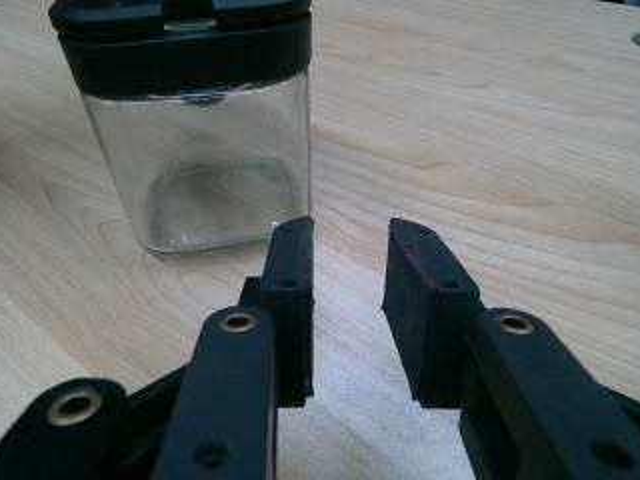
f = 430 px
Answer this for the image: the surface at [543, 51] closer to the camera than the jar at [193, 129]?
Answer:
No.
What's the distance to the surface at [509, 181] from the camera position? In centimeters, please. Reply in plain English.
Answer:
The camera is separated from the surface at [509, 181] by 21.0 centimeters.
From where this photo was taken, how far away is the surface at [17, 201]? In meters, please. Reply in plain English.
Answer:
Seen from the camera, the surface at [17, 201] lies at a depth of 0.197 meters.
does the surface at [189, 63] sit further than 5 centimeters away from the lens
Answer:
Yes.
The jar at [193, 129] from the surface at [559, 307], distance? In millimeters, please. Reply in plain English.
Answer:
The jar at [193, 129] and the surface at [559, 307] are 141 millimeters apart.
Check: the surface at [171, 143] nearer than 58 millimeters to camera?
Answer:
No.
